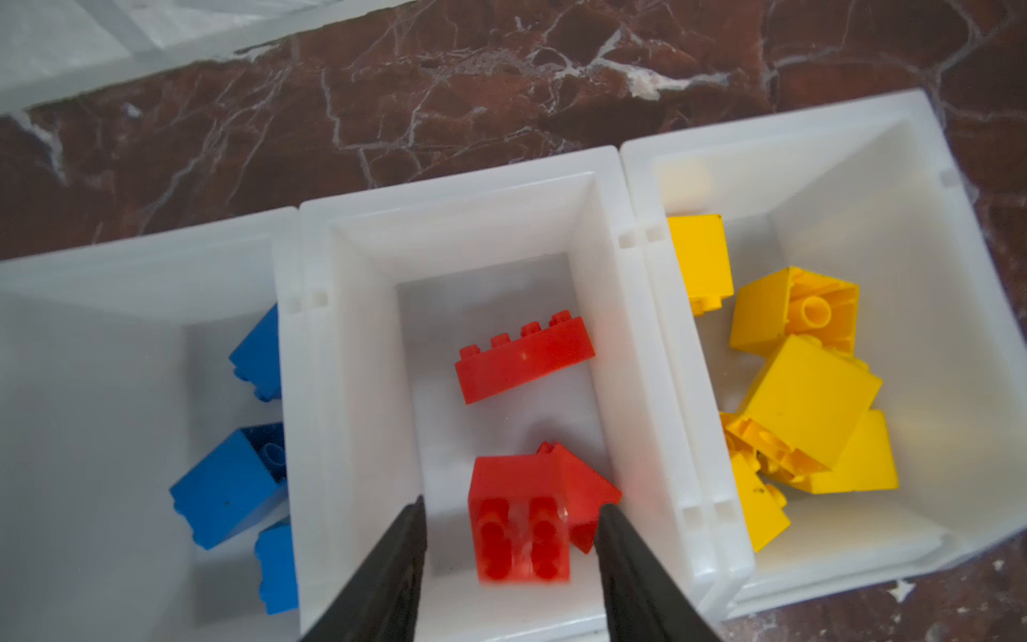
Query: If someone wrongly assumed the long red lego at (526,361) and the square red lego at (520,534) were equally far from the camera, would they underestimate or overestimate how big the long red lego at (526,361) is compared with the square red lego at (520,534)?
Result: underestimate
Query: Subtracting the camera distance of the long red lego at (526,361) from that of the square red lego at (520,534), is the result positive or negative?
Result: negative
